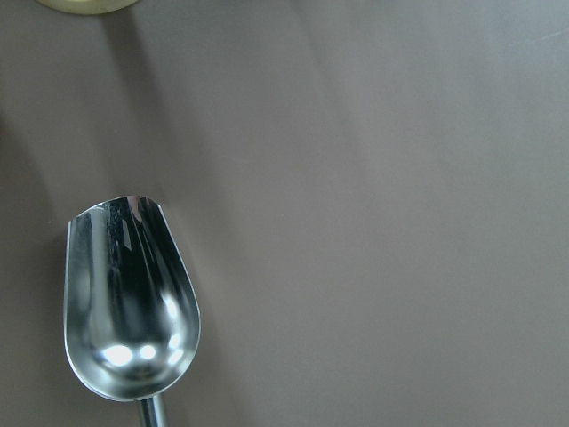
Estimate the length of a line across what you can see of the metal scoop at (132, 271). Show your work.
Real size: about 14.8 cm
Endpoints: (132, 197), (132, 399)
Size in the image = 399 - 197 = 202 px
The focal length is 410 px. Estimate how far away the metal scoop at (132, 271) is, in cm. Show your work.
Distance from the camera = focal length * real size / size in the image = 410 * 14.8 / 202 = 30.0 cm
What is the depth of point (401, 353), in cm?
35.1
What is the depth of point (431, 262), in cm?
35.0
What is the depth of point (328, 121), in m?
0.340
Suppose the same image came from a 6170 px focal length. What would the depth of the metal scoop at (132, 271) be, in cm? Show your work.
Distance from the camera = focal length * real size / size in the image = 6170 * 14.8 / 202 = 452.1 cm
